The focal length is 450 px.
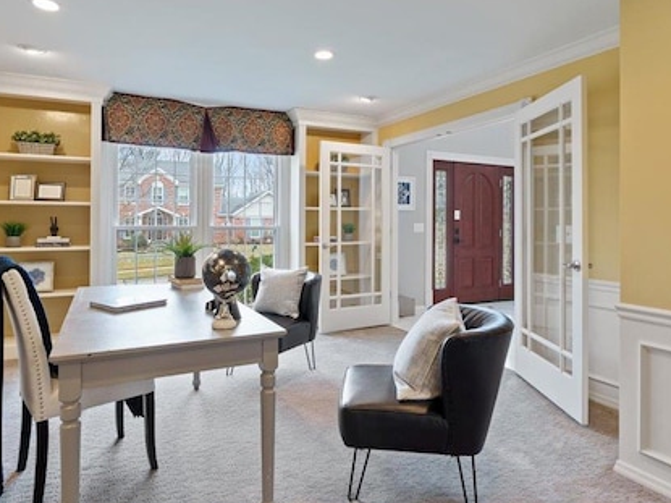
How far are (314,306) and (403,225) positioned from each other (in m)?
2.91

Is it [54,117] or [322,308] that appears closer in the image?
[54,117]

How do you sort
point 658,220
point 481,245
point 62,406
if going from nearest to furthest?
point 62,406, point 658,220, point 481,245

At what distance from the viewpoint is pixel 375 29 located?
9.13 ft

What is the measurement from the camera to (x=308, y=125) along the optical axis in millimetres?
4827

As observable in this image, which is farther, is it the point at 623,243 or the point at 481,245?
the point at 481,245

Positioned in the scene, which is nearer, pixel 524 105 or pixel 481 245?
pixel 524 105

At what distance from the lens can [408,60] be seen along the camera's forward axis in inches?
132

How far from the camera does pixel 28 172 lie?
3.88m

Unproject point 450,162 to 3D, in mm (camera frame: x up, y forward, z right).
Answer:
(1272, 6370, 1605)

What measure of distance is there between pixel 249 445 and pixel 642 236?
2.22 meters

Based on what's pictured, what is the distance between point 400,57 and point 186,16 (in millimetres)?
1540

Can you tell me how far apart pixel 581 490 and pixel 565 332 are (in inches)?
40.6

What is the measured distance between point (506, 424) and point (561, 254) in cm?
111

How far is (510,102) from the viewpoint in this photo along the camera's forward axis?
3.63 m

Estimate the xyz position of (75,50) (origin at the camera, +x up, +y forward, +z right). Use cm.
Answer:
(144, 305, -186)

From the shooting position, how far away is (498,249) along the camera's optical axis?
6936mm

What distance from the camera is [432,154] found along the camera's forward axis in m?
6.15

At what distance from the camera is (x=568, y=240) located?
9.51 ft

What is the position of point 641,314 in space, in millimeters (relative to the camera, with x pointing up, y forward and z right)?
(-285, 2200, 1420)

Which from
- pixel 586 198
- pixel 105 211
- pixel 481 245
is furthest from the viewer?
pixel 481 245

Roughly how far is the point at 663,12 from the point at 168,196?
4106mm

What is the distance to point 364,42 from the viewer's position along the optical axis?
2.98m
